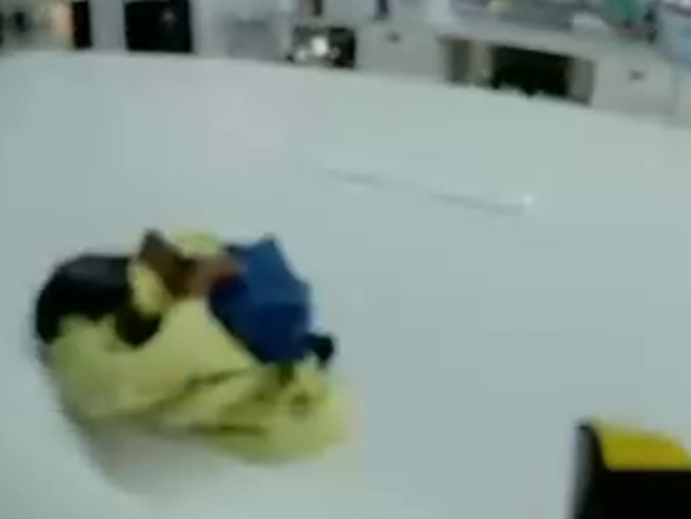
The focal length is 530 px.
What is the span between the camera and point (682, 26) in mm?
2249

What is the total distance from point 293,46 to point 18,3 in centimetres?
416.7

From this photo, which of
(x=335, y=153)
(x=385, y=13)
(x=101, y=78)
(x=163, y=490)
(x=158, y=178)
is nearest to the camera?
(x=163, y=490)

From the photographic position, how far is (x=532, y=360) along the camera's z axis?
35.2cm

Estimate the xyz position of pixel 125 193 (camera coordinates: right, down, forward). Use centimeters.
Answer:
(-25.0, -7.2, 56.0)

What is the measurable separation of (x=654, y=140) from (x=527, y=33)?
6.480 feet

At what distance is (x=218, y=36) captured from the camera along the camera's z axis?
281.8 cm

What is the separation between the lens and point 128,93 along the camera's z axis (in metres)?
1.007

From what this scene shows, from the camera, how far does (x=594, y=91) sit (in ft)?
7.001

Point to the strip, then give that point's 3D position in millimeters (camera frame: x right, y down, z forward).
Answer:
[445, 188], at (120, -82, 614)

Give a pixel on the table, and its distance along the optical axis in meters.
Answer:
(644, 305), 0.409 meters

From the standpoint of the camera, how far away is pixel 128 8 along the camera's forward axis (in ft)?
8.346

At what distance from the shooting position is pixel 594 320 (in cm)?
39.1

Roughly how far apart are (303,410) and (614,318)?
270 millimetres

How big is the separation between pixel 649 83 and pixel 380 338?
2.289 metres

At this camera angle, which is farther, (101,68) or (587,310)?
(101,68)

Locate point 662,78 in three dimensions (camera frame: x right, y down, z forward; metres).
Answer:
(1.476, -0.740, 1.974)

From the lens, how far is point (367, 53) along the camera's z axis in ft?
8.103

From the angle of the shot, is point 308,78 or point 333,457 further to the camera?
point 308,78
